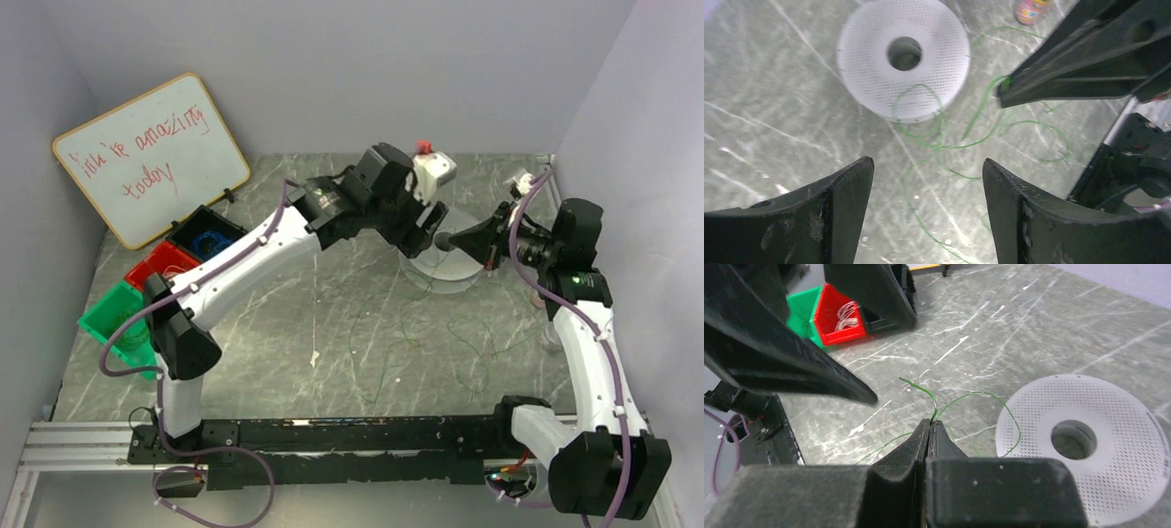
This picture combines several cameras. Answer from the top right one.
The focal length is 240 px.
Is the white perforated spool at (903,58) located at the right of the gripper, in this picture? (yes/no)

No

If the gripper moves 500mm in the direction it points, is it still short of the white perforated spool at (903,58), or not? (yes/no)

No

